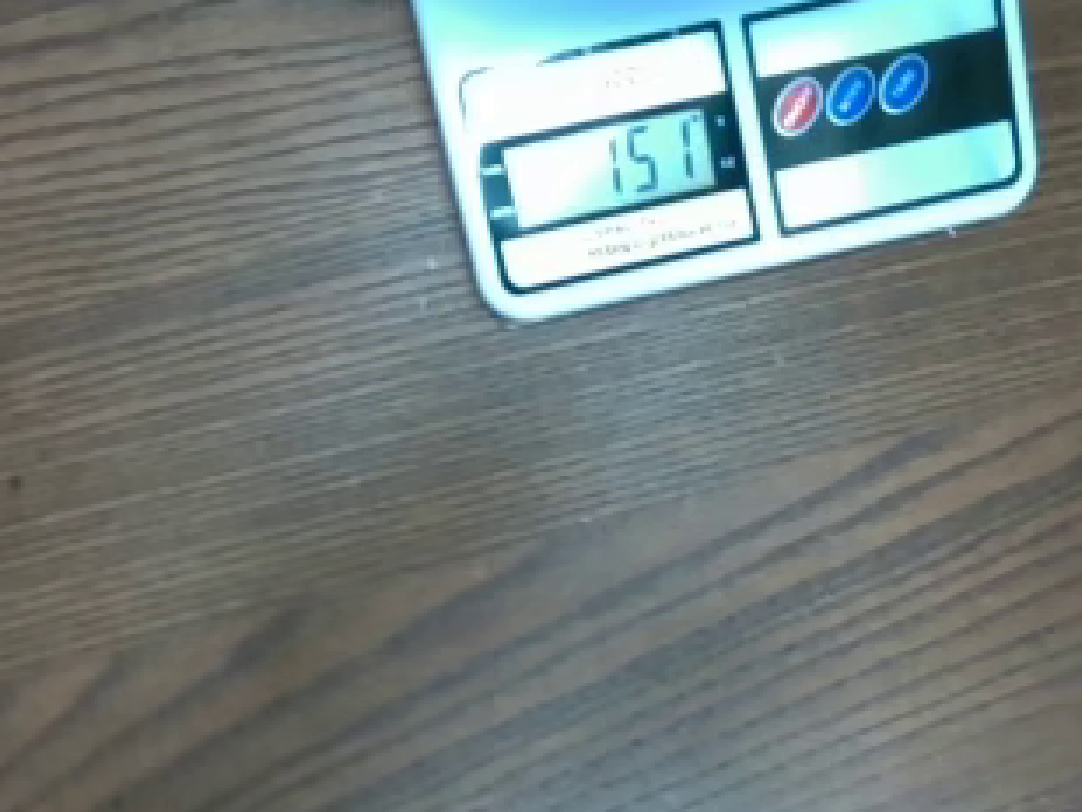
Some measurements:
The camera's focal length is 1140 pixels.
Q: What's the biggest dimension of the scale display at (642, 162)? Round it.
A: I make the scale display at (642, 162) about 2 inches.
